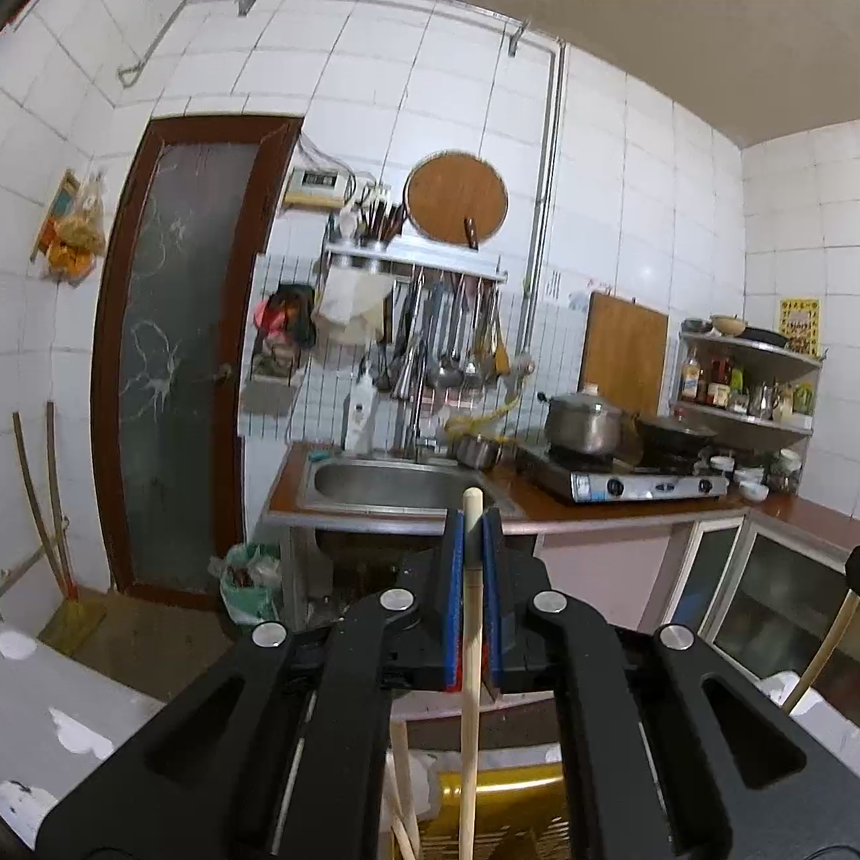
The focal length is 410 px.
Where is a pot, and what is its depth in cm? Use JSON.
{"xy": [583, 422], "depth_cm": 113.6}
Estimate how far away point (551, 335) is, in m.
1.47
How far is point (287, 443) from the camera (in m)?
1.24
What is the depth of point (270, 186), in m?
1.06
